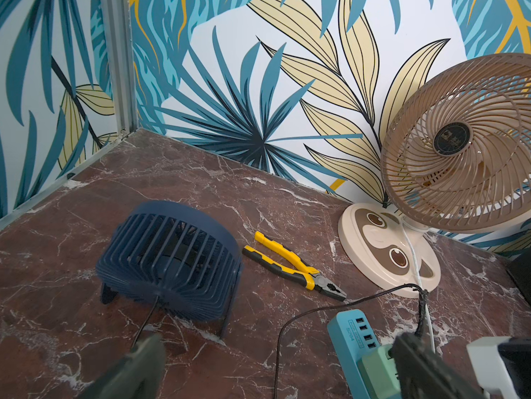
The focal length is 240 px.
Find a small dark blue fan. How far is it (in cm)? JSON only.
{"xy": [170, 257], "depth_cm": 20.3}
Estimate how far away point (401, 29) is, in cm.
42.3
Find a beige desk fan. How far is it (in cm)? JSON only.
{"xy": [484, 150], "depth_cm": 32.3}
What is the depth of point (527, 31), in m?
0.406
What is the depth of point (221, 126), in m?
0.558
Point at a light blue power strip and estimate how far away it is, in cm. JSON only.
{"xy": [353, 338], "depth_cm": 31.6}
